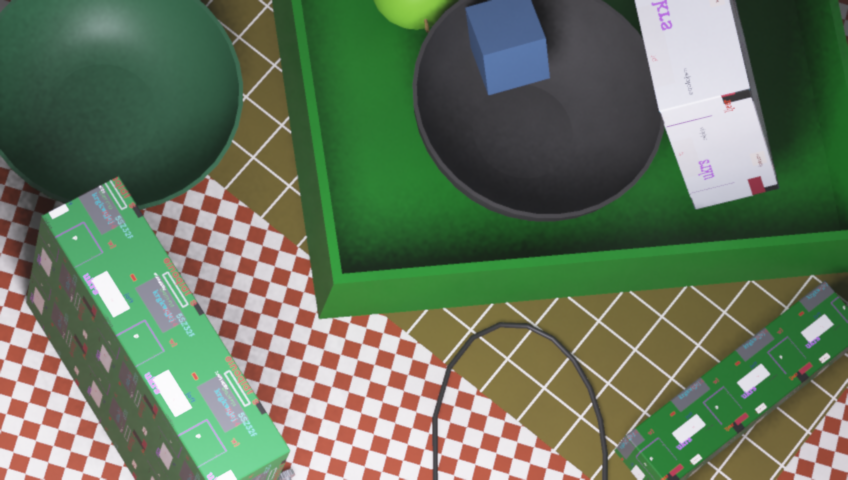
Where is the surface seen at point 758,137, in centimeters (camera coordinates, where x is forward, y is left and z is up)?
(235.0, -23.1, 7.1)

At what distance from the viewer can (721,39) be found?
2299mm

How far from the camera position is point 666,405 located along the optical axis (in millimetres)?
2375

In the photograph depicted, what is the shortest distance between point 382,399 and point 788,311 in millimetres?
296

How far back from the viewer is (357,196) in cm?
242.9

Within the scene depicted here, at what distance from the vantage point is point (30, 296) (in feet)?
7.68

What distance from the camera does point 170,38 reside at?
242.9 cm

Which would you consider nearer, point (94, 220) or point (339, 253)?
point (94, 220)

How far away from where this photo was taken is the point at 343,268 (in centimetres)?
240.8

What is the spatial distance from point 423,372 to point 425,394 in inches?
0.64

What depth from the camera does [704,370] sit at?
7.976 ft

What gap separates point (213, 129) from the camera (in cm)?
240.2

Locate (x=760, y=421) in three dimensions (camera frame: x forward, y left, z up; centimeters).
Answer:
(242.5, -24.0, -13.0)

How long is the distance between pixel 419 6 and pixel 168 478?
0.41m

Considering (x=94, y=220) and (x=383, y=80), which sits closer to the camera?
(x=94, y=220)

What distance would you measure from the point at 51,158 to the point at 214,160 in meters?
0.12
